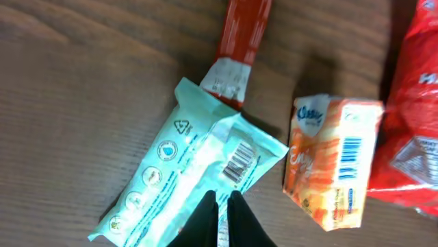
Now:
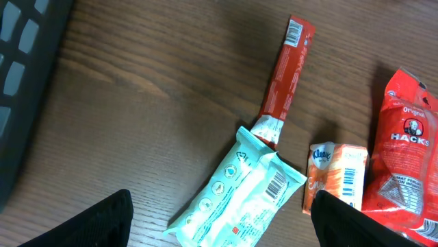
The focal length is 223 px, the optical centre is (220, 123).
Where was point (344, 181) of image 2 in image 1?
[342, 158]
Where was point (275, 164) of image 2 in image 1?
[239, 131]
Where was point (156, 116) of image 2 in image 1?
[53, 74]
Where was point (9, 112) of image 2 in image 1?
out of view
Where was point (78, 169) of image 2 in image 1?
out of view
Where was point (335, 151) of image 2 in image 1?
[329, 112]
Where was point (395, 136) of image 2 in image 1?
[427, 79]
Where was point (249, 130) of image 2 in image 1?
[197, 83]
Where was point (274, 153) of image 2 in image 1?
[238, 115]
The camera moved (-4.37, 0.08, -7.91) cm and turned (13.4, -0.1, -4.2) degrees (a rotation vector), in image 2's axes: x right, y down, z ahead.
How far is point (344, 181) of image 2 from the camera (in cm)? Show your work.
In image 1: (342, 158)
Lens distortion: small
Without the rotation = (342, 158) rotated by (-13.4, 0.1, 4.2) degrees = (346, 224)
Parallax in y = 224 - 181 = 43 px
Pixels from centre = 224 - 123 = 101 px
Depth = (focal length × move down - pixels from centre × move ahead) / parallax = (223 × 0.08 - 101 × (-7.91)) / 43 = (17.84 - (-798.91)) / 43 = 816.75 / 43 = 19.0 cm
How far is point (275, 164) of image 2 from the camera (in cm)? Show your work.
In image 1: (239, 131)
Lens distortion: small
Without the rotation = (239, 131) rotated by (-13.4, 0.1, 4.2) degrees = (237, 186)
Parallax in x = 237 - 275 = -38 px
Pixels from centre = 237 - 220 = 17 px
Depth = (focal length × move right - pixels from centre × move ahead) / parallax = (223 × (-4.37) - 17 × (-7.91)) / (-38) = (-974.51 - (-134.47)) / (-38) = -840.04 / (-38) = 22.1 cm
